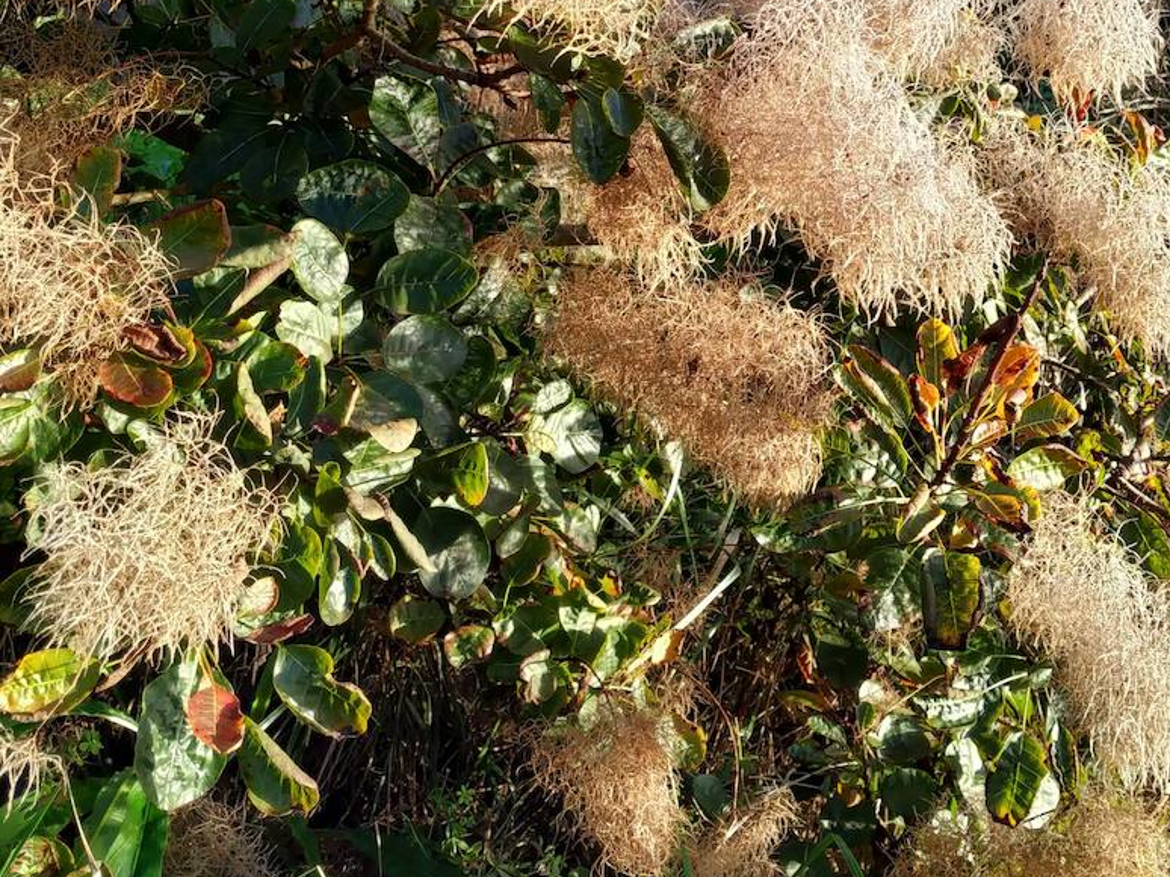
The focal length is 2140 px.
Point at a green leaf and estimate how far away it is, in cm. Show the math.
Position in the image: (173, 743)
Edges: (170, 669), (176, 811)
Span in the image = sqrt((176 - 170)**2 + (811 - 669)**2) = 142 px
True span ~ 6.4 cm
Depth = focal length * true span / span in the image = 2140 * 6.4 / 142 = 96.5 cm
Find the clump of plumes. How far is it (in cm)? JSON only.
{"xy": [853, 115], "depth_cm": 102.5}
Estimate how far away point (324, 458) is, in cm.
100.3
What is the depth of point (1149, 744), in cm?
119.7
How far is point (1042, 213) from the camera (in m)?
1.304
